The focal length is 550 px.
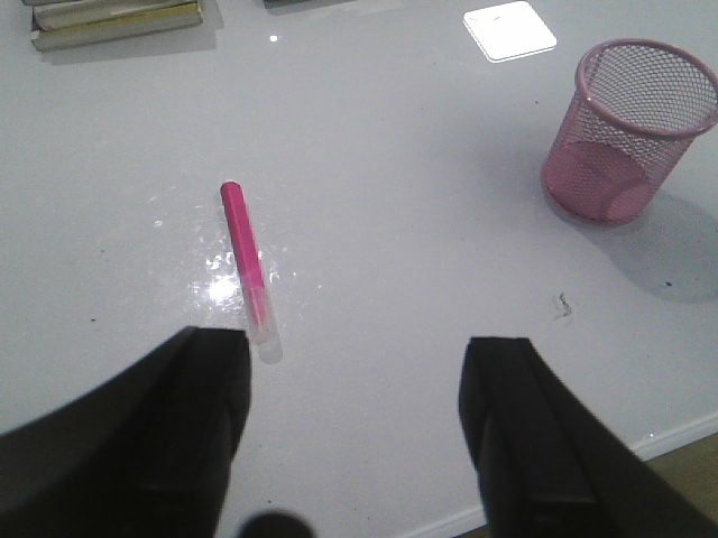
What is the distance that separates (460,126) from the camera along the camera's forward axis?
0.47 metres

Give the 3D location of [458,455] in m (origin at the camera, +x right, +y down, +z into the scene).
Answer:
(0.057, 0.123, 0.321)

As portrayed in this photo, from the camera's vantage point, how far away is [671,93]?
1.221ft

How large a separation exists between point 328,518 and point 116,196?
0.28m

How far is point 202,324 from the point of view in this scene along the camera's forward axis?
1.203 ft

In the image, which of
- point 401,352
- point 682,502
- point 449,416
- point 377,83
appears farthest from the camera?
point 377,83

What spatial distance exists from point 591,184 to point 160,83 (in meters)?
0.37

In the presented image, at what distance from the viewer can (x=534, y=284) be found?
1.255 ft

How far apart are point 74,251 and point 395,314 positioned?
0.23 m

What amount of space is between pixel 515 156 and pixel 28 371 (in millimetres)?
380

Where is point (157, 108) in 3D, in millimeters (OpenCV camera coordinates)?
(-175, -118, 479)

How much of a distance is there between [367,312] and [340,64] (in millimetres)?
253

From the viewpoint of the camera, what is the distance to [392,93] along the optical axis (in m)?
0.49

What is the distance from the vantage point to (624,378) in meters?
0.35

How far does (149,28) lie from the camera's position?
1.732ft

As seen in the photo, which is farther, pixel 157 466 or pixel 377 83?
pixel 377 83

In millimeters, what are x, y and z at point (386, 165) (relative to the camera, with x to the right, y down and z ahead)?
(21, -63, 442)

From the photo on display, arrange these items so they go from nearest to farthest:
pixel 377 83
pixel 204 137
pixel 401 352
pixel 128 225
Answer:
pixel 401 352, pixel 128 225, pixel 204 137, pixel 377 83

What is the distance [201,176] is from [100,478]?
1.264 feet

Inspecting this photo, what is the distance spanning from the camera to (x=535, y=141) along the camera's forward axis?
0.46m

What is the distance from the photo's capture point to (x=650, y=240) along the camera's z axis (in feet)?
1.32

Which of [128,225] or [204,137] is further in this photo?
[204,137]
